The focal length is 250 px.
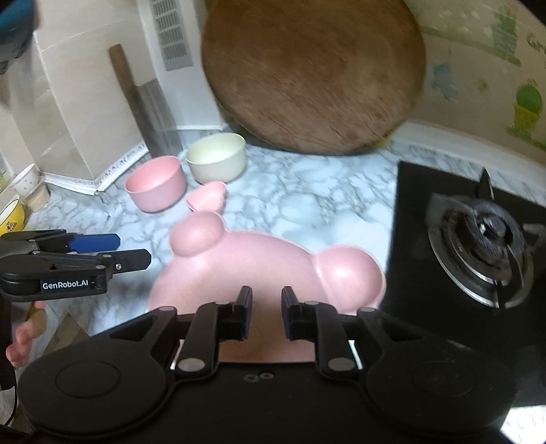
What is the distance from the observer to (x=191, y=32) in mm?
355

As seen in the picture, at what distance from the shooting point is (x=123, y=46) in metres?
0.346

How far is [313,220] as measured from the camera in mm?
362

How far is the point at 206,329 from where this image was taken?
3.02 inches

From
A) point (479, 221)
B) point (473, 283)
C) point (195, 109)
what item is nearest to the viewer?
point (473, 283)

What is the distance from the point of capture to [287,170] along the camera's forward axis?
1.495 feet

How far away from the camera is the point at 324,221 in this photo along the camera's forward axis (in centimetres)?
35.8

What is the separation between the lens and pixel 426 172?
397 mm

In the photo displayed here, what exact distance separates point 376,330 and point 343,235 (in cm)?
27.1

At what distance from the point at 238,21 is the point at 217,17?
0.039m

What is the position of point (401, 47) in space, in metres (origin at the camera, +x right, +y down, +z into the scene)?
(0.198, -0.272, 0.262)

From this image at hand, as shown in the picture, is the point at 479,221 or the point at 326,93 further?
the point at 326,93

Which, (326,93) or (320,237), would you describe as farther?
(326,93)

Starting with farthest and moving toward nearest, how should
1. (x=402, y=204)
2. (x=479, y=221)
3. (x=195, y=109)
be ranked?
1. (x=195, y=109)
2. (x=402, y=204)
3. (x=479, y=221)

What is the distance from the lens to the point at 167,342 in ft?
0.245

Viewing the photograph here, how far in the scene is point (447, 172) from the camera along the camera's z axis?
391mm

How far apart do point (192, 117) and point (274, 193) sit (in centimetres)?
28.3

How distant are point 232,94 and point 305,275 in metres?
0.361

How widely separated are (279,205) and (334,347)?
1.097ft

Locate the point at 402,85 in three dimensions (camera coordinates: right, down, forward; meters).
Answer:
(0.212, -0.230, 0.309)

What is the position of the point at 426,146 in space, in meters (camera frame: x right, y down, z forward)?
(0.352, -0.189, 0.460)

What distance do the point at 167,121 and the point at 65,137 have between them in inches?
9.45

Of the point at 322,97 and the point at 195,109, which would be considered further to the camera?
the point at 195,109
